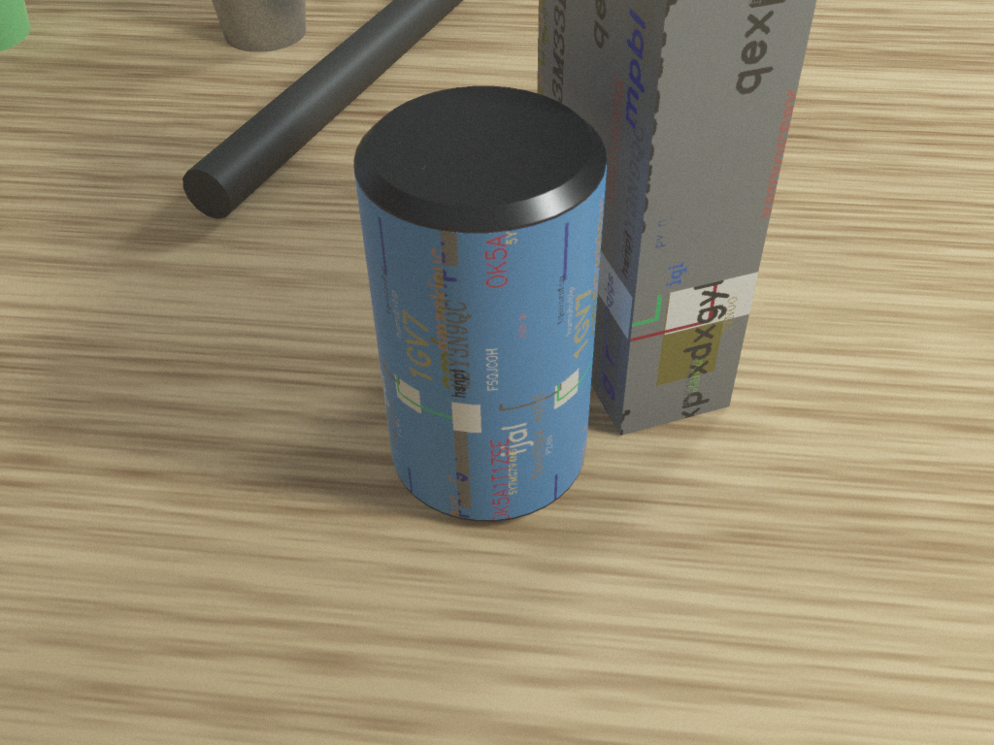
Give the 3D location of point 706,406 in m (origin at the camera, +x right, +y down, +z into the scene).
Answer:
(0.074, 0.012, 0.352)

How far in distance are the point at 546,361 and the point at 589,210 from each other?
0.148 feet

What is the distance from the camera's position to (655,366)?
32.9 centimetres

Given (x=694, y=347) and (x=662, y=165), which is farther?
(x=694, y=347)

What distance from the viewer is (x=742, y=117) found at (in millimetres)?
270

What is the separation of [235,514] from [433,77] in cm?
29.5

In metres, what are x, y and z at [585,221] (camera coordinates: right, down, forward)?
(0.022, -0.038, 0.253)

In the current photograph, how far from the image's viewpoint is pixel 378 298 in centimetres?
27.5

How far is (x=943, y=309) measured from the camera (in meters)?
0.394

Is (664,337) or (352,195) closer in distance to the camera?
(664,337)

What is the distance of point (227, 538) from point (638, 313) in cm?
14.8

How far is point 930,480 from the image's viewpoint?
332mm

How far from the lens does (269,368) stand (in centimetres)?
37.5

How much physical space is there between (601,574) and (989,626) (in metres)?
0.114

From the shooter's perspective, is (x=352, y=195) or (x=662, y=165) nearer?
(x=662, y=165)

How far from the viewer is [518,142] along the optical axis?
25.8 centimetres

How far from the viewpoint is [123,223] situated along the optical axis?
44.3 cm

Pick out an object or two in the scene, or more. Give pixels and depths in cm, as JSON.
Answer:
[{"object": "can", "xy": [483, 293], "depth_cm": 25.2}]
